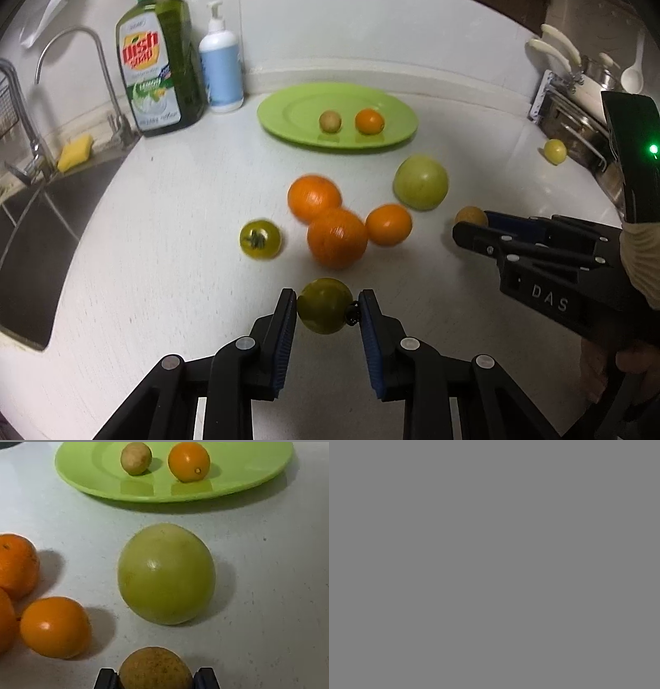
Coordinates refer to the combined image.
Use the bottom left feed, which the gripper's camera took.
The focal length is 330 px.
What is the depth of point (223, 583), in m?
0.19
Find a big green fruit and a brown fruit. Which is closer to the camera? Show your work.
Big green fruit: pixel (167, 573), depth: about 14.8 cm
Brown fruit: pixel (154, 677), depth: about 11.1 cm
Comparison: 11.1 < 14.8
Closer to the camera: brown fruit
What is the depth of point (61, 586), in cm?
20.1
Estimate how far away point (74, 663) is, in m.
0.16
